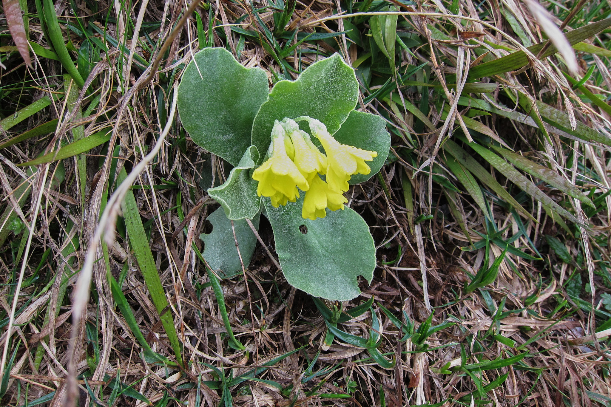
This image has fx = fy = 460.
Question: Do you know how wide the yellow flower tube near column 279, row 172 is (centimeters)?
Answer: approx. 1.2 cm

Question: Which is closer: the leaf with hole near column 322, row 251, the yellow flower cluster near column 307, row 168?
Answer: the yellow flower cluster

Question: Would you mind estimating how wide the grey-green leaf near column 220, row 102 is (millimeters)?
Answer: approx. 26 mm

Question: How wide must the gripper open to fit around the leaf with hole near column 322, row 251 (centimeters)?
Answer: approx. 3.0 cm

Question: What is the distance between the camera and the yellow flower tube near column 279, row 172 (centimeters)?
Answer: approx. 11.3 cm

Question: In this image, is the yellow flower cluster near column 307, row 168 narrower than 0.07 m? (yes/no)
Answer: yes

